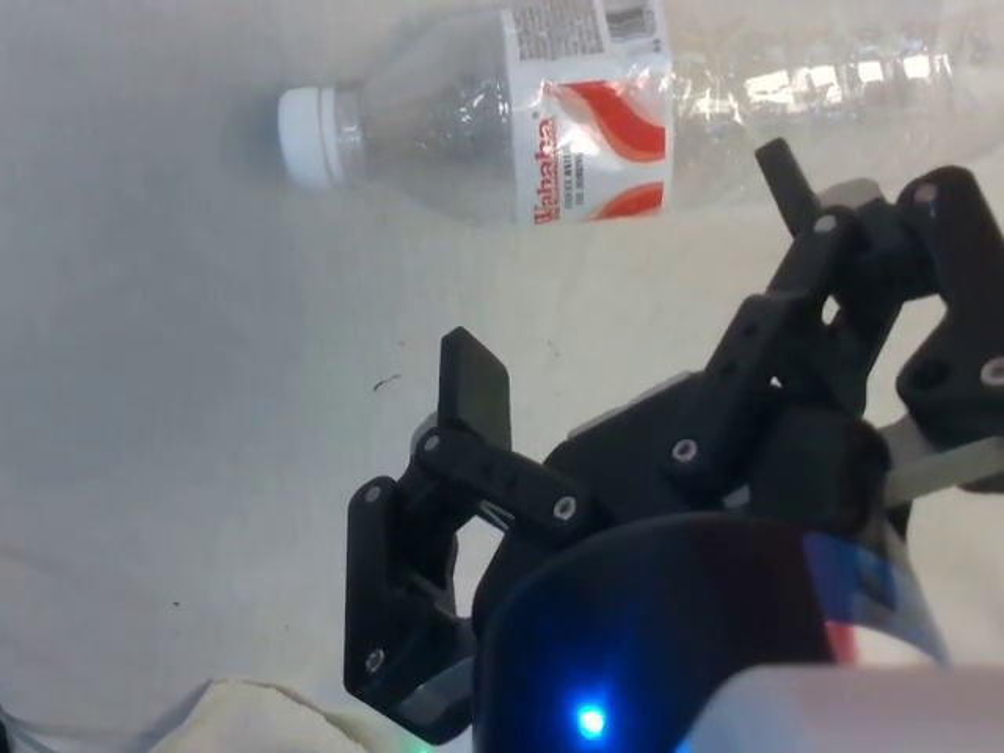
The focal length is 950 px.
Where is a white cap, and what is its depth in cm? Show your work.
Position in the image: (308, 134)
Edge pixels: (304, 87), (314, 187)
Size in pixels = sqrt((314 - 304)^2 + (187 - 87)^2) = 100 px
Real size: about 3.1 cm
Depth = focal length * real size / size in pixels = 950 * 3.1 / 100 = 29.4 cm
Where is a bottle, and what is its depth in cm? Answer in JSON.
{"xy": [535, 110], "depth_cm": 28.3}
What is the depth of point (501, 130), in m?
0.286
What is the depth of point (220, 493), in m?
0.482
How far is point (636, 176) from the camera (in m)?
0.296
